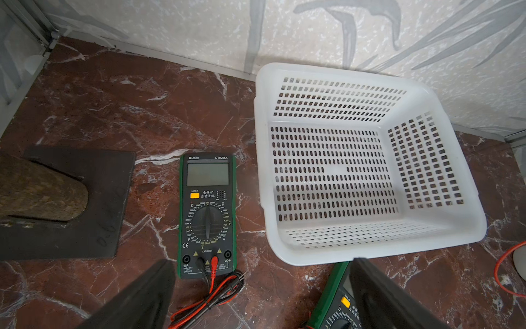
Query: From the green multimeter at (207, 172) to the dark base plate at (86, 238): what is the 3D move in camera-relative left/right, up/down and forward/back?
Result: 15.2cm to the left; 8.2cm down; 4.2cm back
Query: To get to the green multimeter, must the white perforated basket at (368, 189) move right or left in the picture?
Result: Left
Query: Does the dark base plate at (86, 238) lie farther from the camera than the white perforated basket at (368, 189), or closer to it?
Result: Closer
